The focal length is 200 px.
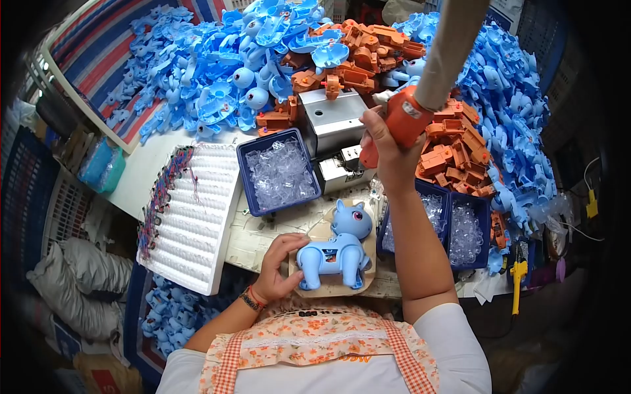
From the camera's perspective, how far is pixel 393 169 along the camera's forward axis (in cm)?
20.9

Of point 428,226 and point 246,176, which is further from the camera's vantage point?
point 246,176

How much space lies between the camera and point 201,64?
48.1 cm

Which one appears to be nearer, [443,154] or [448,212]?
[448,212]

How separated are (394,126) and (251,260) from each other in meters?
0.360

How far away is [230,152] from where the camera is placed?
47.5 cm

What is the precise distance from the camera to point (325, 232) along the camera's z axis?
364 millimetres

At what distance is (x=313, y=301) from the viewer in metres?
0.367

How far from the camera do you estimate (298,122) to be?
1.499 feet

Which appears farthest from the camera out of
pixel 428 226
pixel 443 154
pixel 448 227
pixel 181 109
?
pixel 181 109

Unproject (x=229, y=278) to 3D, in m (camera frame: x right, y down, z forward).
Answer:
(-0.326, 0.384, 0.772)

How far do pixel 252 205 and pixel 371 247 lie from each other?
0.241 metres

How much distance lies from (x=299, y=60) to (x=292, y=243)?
0.393m

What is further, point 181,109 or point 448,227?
point 181,109

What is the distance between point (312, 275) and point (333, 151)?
0.768 feet

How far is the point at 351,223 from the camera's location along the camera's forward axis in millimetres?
343

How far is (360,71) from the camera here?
373 millimetres

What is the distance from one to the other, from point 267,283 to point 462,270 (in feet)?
1.373

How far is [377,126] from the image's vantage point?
7.66 inches

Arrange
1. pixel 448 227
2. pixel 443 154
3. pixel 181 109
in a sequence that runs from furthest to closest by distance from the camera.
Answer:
pixel 181 109 → pixel 443 154 → pixel 448 227

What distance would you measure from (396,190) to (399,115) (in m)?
0.093

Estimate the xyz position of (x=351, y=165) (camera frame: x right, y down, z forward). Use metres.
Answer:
(0.091, -0.047, 0.382)

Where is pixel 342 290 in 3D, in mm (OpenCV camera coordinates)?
(70, 183, 331)
